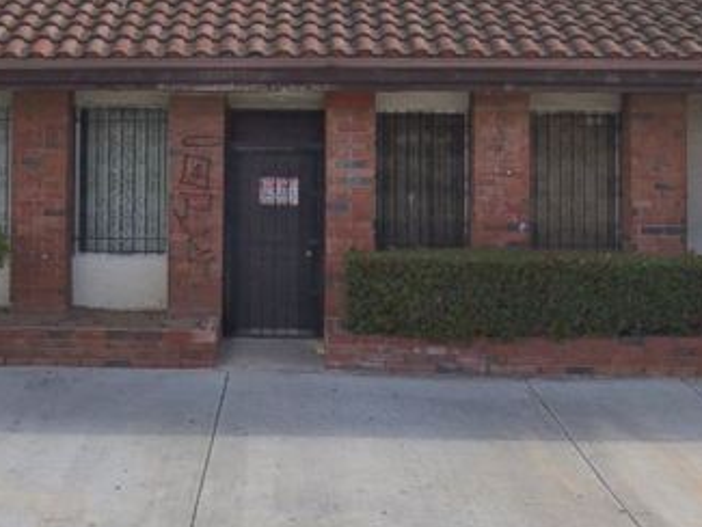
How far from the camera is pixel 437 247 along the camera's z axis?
30.6ft

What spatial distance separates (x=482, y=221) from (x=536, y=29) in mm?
1882

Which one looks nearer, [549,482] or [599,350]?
[549,482]

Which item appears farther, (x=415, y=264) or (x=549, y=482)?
(x=415, y=264)

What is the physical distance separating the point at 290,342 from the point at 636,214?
341cm

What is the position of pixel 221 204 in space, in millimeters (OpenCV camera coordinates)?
(-1201, -571, 8815)

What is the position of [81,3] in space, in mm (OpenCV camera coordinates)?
(-2721, -2627, 9327)

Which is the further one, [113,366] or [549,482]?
[113,366]

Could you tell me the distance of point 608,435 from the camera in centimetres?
694

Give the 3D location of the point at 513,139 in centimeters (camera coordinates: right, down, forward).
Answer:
(149, -118, 894)

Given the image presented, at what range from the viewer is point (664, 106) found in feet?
29.7

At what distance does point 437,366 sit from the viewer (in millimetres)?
8253

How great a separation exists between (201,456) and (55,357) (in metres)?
2.45

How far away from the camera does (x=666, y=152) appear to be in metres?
9.12

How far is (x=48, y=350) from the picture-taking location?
8.12m

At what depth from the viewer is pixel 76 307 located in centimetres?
925

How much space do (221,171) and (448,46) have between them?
234cm

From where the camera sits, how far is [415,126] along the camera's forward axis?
936 centimetres

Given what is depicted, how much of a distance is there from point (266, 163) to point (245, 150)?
0.24 m

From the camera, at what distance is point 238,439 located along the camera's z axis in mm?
6599

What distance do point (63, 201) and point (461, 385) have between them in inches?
157
